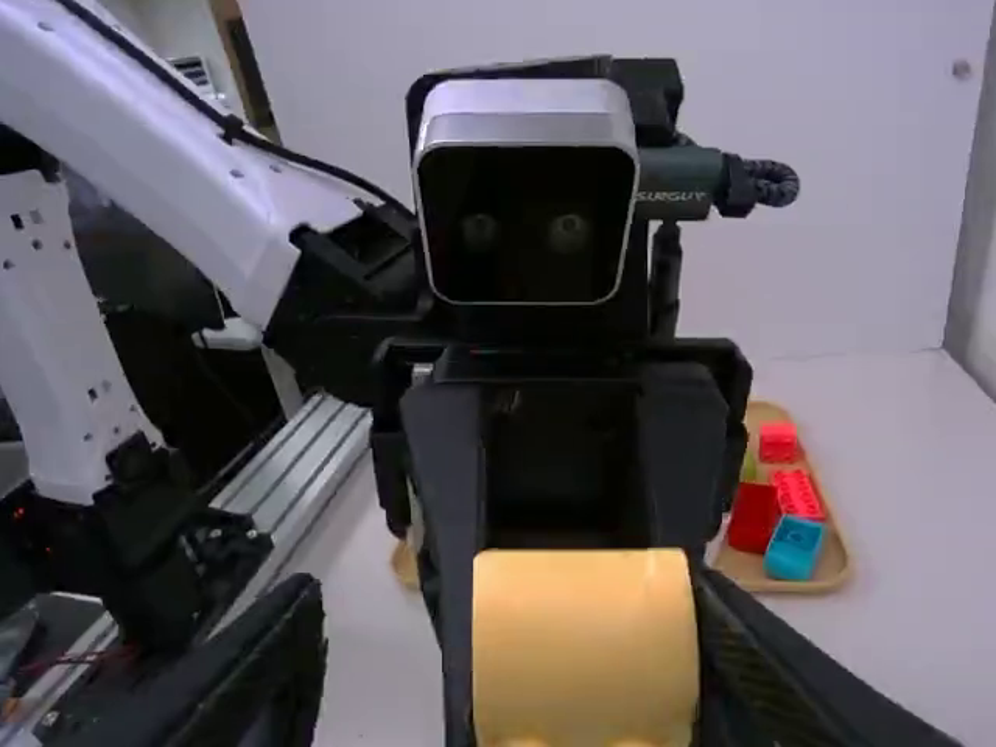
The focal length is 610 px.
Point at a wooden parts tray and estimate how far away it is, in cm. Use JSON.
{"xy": [824, 578], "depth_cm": 46.1}
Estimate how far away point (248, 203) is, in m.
0.240
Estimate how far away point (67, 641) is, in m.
0.554
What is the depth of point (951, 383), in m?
0.666
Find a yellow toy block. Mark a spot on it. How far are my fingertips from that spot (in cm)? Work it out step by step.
Where the fingertips would meet: pixel (504, 604), depth ≈ 9.5 cm
Yellow toy block: pixel (584, 638), depth ≈ 8.4 cm
Ahead = object depth - fingertip depth = 8.4 - 9.5 = -1.1 cm
Right of the fingertips ≈ 1.1 cm
Down from the fingertips ≈ 0.1 cm
Distance = √(ahead² + right² + down²) = √((-1.1)² + 1.1² + 0.1²) = 1.6 cm
